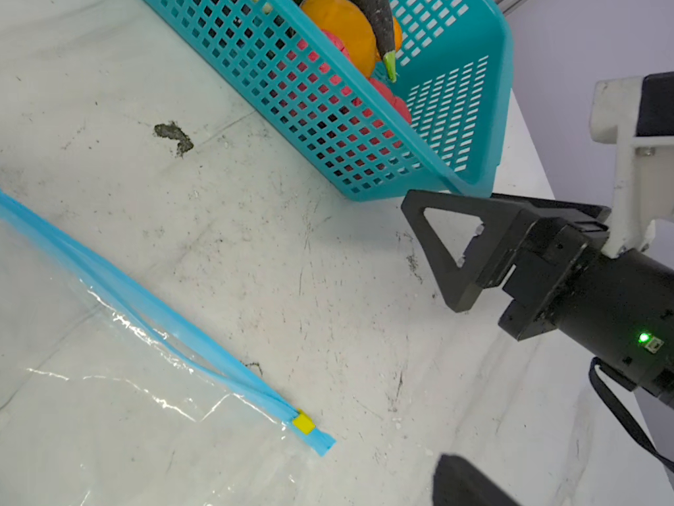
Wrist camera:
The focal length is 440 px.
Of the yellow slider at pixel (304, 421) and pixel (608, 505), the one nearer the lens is the yellow slider at pixel (304, 421).
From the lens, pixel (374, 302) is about 40.2 centimeters away.
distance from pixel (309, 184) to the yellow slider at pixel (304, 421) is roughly 17.9 centimeters
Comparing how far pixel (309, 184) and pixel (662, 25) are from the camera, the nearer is pixel (309, 184).
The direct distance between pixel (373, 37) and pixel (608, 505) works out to 49.6 centimeters.
